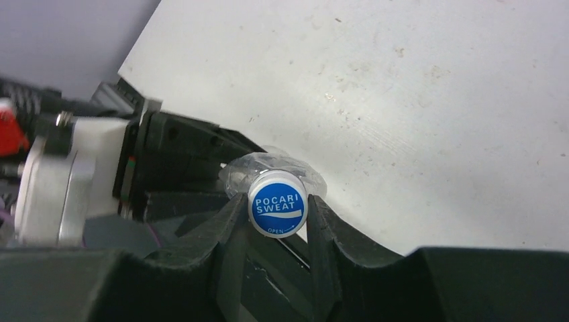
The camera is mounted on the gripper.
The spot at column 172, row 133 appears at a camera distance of 7.1 inches.
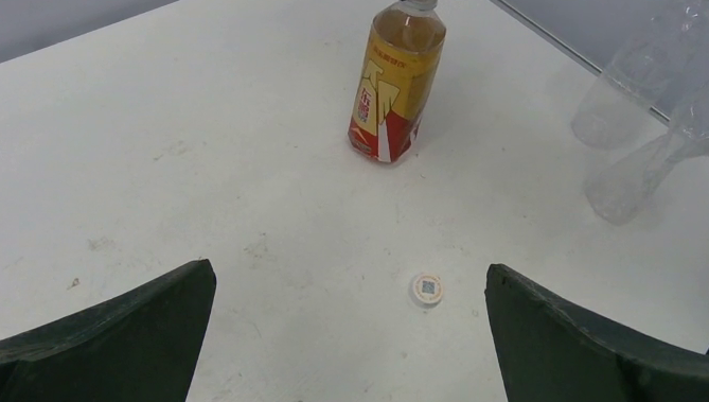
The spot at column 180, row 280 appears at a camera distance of 4.9 inches.
